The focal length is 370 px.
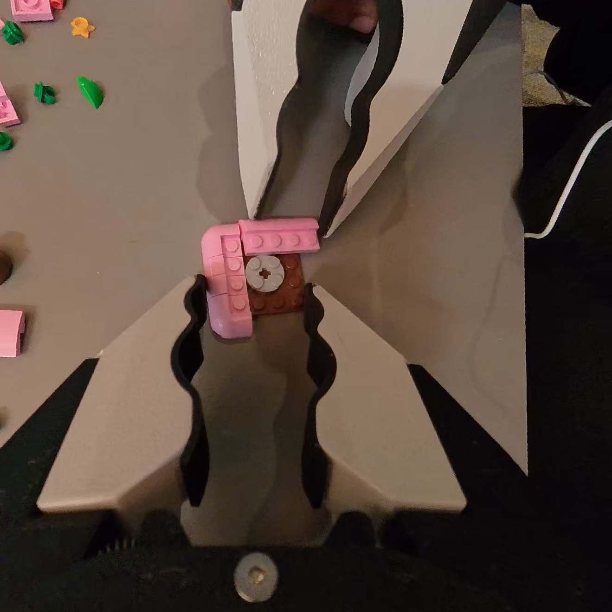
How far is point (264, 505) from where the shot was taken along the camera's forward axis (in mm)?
132

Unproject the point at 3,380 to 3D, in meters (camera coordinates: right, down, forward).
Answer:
(-0.110, 0.027, 0.120)

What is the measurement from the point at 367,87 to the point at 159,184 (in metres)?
0.090

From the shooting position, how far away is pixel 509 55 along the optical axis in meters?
0.231

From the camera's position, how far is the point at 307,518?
135mm

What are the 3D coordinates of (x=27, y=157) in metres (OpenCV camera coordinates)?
(-0.117, -0.061, 0.145)

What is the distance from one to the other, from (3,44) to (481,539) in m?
0.242

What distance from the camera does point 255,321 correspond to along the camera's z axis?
0.151m

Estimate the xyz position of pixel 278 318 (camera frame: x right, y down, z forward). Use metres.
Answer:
(-0.013, 0.006, 0.154)

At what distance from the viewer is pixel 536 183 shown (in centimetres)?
19.8

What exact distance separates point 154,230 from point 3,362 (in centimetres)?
7.5

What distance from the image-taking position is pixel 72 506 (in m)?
0.056

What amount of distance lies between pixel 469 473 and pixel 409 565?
2.4 centimetres

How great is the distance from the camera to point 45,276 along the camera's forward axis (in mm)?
134

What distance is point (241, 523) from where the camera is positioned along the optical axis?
129 millimetres

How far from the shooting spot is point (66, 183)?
0.481 ft
